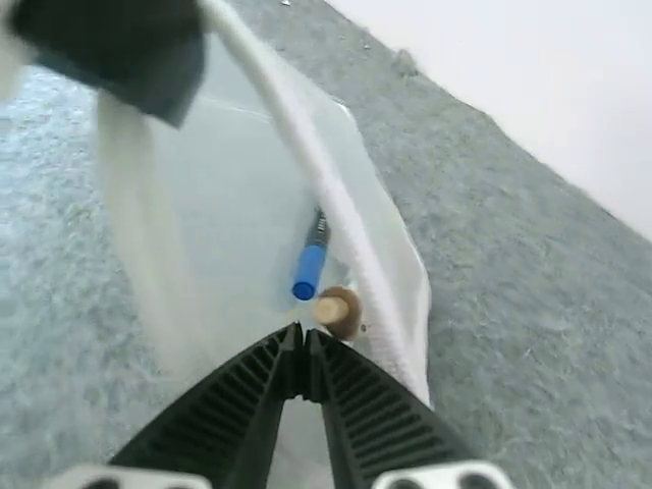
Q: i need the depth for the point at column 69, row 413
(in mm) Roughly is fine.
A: 202
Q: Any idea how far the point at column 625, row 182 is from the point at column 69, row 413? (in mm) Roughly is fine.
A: 391
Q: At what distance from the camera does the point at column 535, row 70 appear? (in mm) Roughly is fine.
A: 372
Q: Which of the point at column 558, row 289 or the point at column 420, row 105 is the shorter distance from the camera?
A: point at column 558, row 289
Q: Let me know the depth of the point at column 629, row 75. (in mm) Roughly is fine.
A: 326
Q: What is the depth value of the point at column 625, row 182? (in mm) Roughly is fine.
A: 354
